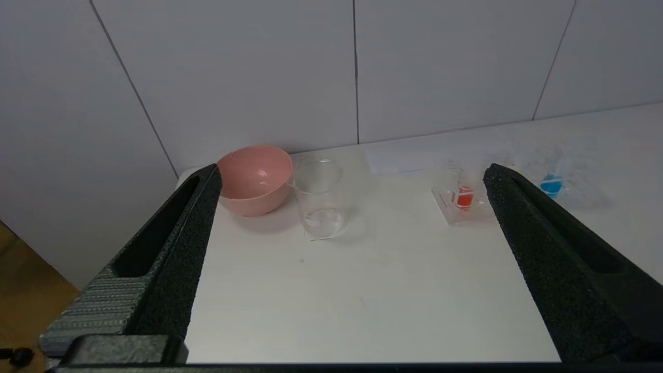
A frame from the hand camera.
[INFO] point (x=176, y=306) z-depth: 8.3 cm
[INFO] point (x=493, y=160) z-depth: 62.7 cm
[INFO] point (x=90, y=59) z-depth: 54.6 cm
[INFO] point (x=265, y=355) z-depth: 41.1 cm
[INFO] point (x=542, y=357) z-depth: 38.2 cm
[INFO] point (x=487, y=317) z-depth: 42.1 cm
